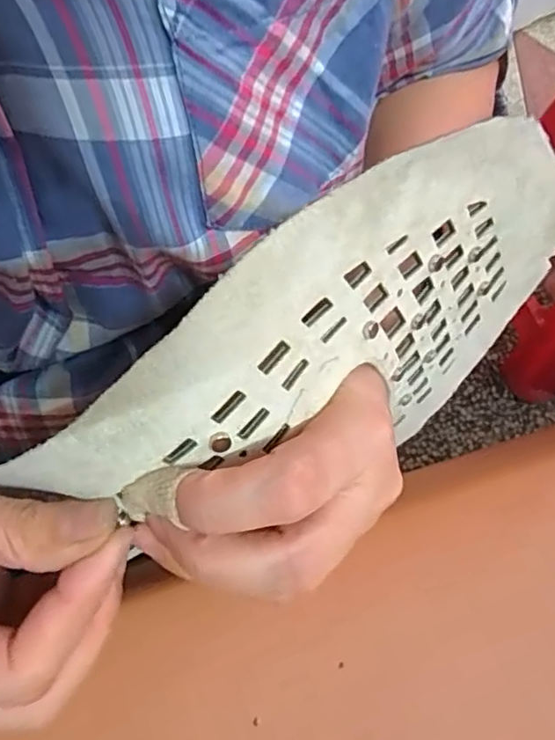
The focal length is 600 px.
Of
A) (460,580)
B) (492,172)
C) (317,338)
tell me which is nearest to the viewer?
(317,338)

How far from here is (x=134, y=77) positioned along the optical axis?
17.9 cm

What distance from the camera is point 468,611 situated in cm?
25.2

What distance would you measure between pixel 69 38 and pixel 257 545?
0.15 meters

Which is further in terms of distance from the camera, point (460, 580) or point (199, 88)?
point (460, 580)

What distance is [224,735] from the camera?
220 mm

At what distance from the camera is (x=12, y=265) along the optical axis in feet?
0.70

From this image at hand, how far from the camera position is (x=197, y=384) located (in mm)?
160

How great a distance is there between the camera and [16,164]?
0.643 ft

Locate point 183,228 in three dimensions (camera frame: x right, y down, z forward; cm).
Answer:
(-3.4, -5.1, 21.6)

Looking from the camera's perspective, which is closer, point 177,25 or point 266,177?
point 177,25

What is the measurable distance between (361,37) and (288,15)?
40 mm

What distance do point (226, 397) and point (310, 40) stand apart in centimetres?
12.6

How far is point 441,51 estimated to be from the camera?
291 mm

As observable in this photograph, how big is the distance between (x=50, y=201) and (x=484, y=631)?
0.24 metres

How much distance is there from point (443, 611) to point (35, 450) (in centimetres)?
18.1

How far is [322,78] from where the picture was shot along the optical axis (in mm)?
219

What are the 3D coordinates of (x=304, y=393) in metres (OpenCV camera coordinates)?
(0.008, 0.007, 0.181)

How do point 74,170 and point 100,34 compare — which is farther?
point 74,170

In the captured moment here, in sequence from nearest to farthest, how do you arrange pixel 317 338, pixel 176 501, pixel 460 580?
pixel 176 501 → pixel 317 338 → pixel 460 580

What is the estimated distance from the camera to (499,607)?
0.25m

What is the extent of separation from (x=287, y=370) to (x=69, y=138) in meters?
0.10

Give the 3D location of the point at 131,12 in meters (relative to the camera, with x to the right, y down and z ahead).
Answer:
(-0.041, -0.100, 0.169)
